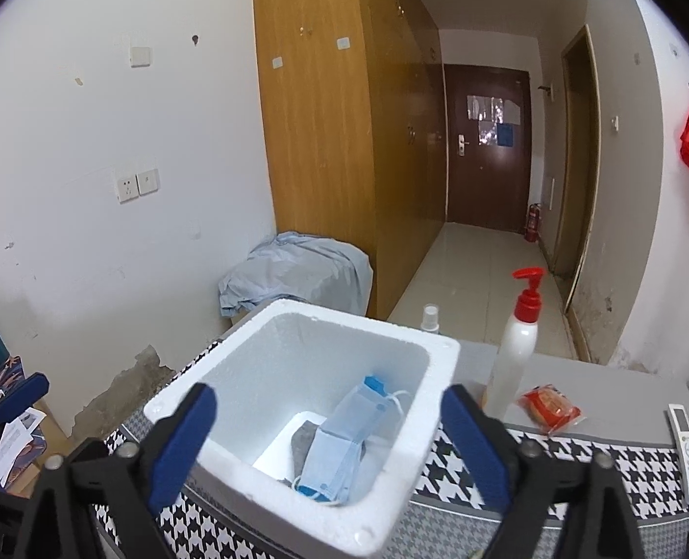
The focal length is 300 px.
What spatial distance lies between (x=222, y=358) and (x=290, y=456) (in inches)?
5.85

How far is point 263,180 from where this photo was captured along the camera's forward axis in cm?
148.4

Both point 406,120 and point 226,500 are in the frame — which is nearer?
point 226,500

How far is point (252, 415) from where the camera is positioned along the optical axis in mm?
254

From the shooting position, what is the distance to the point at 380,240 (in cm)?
147.7

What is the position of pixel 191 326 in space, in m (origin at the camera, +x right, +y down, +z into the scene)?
(-0.678, 0.202, 1.204)

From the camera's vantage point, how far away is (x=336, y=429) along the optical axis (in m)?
0.272

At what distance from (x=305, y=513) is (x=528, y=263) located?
2990 millimetres

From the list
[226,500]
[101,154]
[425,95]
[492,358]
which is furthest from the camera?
[425,95]

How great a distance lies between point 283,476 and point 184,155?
1195 millimetres

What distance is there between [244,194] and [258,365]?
4.252ft

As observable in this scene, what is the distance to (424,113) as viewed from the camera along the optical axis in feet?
6.823

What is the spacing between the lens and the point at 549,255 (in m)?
2.443

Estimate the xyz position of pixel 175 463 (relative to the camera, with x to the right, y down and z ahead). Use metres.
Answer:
(-0.049, 0.053, 0.065)

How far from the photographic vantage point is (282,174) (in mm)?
1481

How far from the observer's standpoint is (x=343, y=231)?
1.479 metres

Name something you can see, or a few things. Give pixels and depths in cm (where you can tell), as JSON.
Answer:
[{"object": "remote", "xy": [687, 450]}, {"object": "red packet", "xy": [547, 407], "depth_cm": 29.3}, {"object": "small spray bottle", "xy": [430, 317], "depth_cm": 32.6}, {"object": "blue cloth", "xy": [297, 274], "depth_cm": 126.5}]

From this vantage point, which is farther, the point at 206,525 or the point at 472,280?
the point at 472,280
